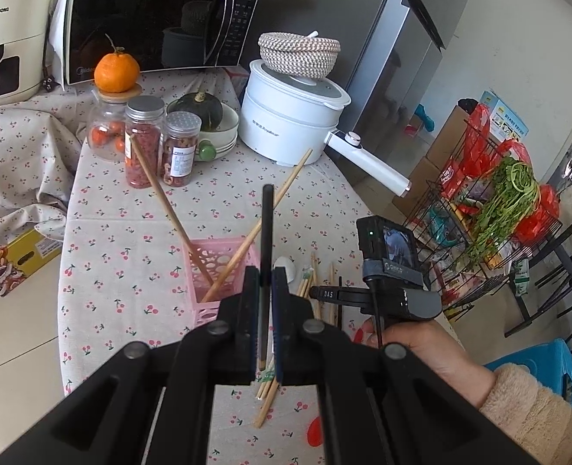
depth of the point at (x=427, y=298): 24 centimetres
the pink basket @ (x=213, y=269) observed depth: 30 centimetres
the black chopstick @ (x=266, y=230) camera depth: 13 centimetres
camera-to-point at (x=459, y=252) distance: 51 centimetres
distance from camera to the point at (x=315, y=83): 51 centimetres
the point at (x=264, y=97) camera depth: 47 centimetres
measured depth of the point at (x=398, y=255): 27 centimetres
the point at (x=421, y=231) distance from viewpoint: 65 centimetres
